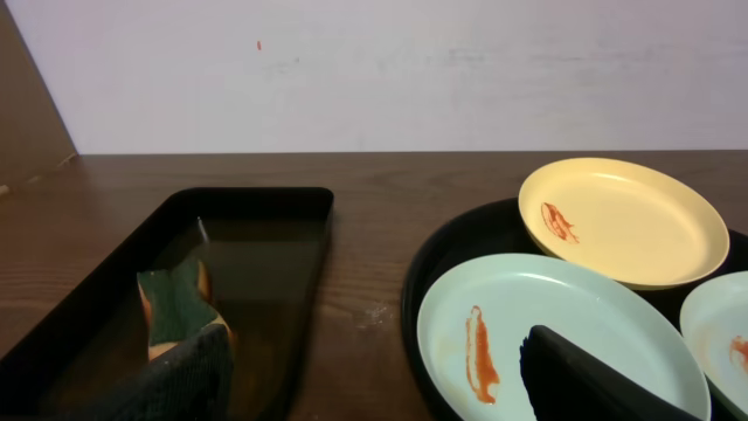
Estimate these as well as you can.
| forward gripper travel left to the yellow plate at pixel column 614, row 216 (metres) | 0.280 |
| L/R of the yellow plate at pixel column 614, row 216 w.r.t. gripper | right |
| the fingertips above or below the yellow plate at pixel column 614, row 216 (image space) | below |
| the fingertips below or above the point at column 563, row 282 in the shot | below |
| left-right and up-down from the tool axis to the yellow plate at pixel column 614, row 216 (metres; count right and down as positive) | (0.247, 0.106) |
